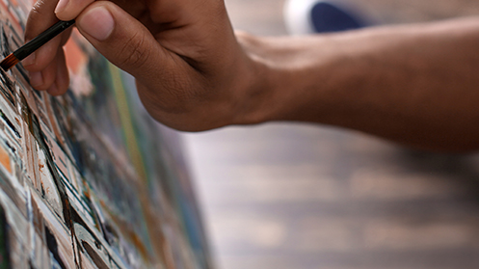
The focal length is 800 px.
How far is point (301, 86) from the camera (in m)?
0.47
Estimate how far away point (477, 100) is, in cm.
51.1
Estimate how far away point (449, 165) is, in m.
0.82
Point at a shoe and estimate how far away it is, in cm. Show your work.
Position in the image: (325, 9)
Edge pixels: (284, 6), (373, 13)
Apparent size = sqrt((373 - 284)**2 + (13 - 6)**2) = 89 px
Actual size ~ 10.3 cm
Depth = focal length * actual size / apparent size = 800 * 10.3 / 89 = 92.6 cm
